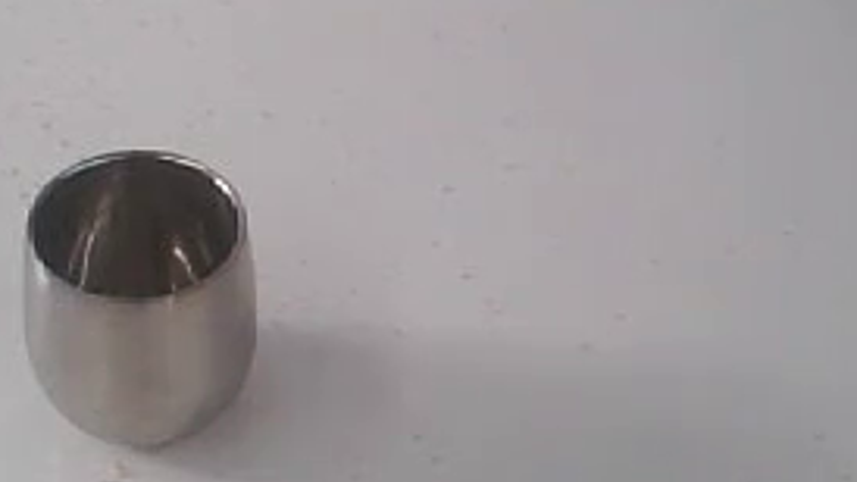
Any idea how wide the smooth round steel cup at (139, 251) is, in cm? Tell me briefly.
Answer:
The smooth round steel cup at (139, 251) has a width of 7.0cm.
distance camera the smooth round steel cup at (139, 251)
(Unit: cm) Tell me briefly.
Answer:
In camera coordinates, the smooth round steel cup at (139, 251) has a depth of 50.7cm.
